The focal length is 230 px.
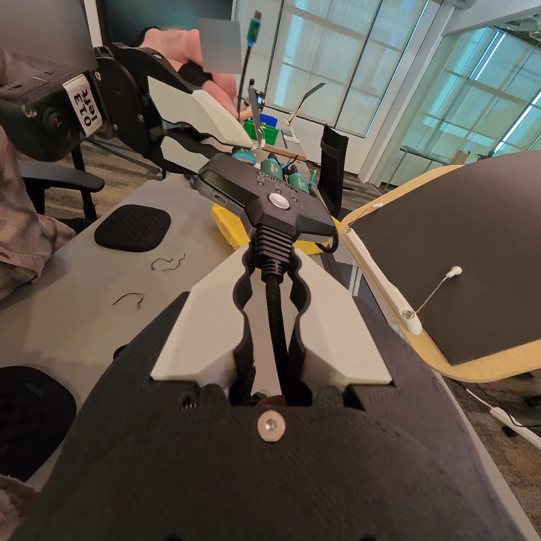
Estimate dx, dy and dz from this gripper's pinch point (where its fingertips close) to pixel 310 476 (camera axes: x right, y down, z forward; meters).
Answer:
(0.007, 0.054, -0.110)

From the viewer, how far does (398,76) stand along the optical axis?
4216 millimetres

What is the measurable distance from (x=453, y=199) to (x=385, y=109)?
5.577 metres

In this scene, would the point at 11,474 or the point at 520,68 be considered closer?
the point at 11,474

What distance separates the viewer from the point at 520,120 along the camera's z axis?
13.325ft

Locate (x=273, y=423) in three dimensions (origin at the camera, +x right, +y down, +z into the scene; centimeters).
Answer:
(0.1, 3.5, 5.2)

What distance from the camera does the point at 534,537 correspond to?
10.96 inches

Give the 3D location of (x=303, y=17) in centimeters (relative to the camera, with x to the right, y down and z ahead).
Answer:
(53.8, -418.8, 375.0)

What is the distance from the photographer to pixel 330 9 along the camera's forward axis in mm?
3703

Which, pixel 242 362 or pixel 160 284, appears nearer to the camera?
pixel 242 362

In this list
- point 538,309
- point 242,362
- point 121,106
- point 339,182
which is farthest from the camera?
point 339,182

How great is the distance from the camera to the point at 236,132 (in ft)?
0.608

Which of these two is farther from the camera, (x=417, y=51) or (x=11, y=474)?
(x=417, y=51)

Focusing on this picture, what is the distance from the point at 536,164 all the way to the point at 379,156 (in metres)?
5.250

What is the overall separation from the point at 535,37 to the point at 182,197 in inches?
239.83

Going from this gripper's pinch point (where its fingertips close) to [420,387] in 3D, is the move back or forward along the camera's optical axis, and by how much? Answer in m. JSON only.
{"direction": "back", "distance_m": 0.091}

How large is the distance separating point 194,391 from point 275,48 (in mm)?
5544

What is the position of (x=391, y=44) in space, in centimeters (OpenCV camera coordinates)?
(211.7, -394.6, 397.1)

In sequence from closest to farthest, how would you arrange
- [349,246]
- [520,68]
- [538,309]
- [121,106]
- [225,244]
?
1. [121,106]
2. [538,309]
3. [349,246]
4. [225,244]
5. [520,68]

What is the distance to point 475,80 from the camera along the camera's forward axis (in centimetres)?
395.8

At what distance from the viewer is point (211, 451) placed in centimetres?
4.6

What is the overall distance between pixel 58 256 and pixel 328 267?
592mm

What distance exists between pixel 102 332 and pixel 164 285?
0.124 meters

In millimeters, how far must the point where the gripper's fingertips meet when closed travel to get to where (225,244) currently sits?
453

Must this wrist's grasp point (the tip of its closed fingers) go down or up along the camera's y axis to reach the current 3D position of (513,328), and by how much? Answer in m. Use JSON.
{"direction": "down", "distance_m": 0.072}

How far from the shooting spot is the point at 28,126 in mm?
152

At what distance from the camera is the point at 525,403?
1395 mm
